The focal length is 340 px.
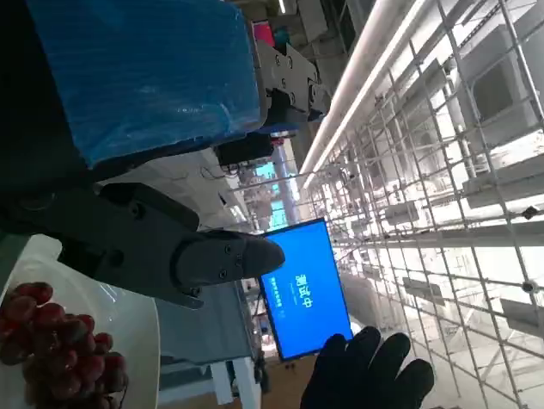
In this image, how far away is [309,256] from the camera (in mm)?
1459

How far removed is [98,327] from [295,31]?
5205 millimetres

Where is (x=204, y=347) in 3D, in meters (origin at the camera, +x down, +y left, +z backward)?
(0.491, 0.233, -1.149)

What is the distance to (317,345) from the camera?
144.8cm

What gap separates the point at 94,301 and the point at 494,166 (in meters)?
3.188

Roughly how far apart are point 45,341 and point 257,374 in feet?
4.103

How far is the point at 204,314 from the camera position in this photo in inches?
46.37

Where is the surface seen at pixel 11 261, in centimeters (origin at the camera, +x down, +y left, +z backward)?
(3.4, 15.7, -20.0)

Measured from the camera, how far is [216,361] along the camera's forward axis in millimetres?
1148

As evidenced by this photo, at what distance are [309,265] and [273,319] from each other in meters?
0.275

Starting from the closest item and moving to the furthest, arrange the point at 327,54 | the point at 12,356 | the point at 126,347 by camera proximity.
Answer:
the point at 12,356, the point at 126,347, the point at 327,54

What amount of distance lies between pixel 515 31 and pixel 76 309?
2.979m

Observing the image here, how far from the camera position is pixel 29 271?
276mm

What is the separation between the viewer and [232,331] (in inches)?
45.86

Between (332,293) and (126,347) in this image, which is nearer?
(126,347)

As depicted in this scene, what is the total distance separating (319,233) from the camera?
1.466m

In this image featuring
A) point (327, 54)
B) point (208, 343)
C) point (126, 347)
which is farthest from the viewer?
point (327, 54)

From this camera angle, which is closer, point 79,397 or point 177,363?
point 79,397

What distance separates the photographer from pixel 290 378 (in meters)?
2.427

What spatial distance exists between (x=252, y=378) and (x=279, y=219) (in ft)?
13.627

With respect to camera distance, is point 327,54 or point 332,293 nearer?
point 332,293

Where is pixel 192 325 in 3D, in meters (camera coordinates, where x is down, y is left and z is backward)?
(0.423, 0.276, -1.168)

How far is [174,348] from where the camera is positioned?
3.769 feet
